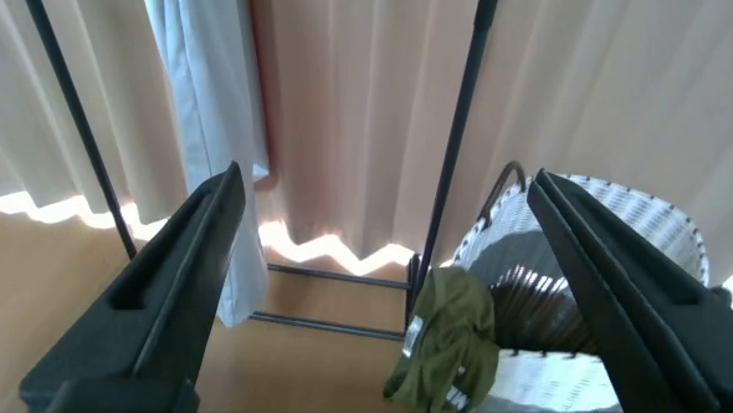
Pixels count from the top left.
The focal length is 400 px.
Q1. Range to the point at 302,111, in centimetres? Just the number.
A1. 92.2

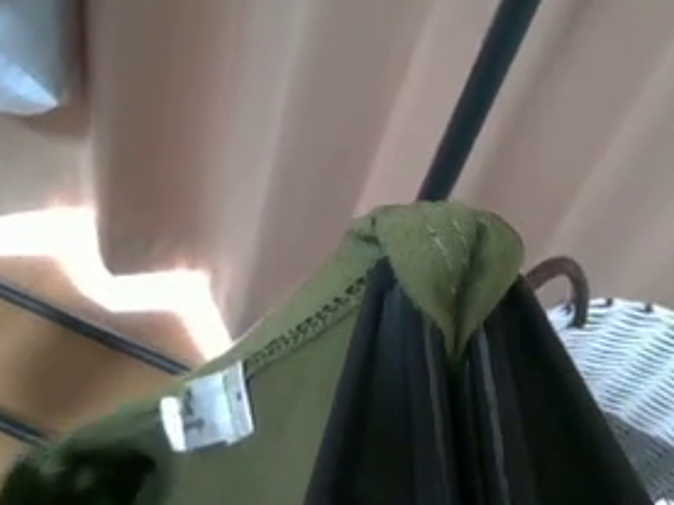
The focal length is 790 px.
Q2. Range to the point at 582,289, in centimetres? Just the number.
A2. 56.7

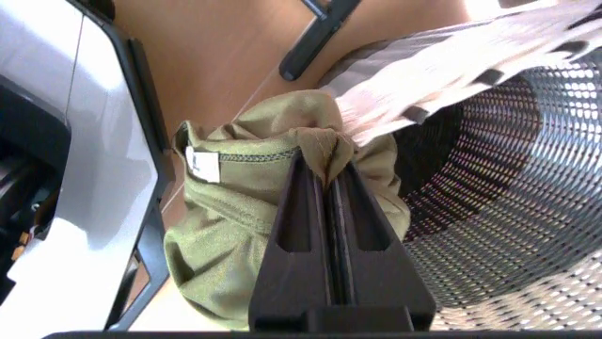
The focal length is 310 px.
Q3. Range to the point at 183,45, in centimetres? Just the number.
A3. 52.8

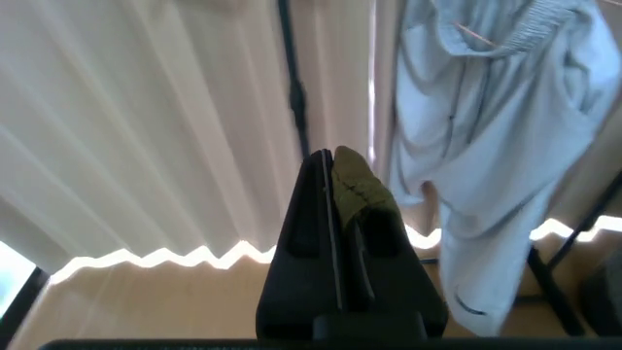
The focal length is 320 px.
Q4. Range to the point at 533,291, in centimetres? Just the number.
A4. 105.9

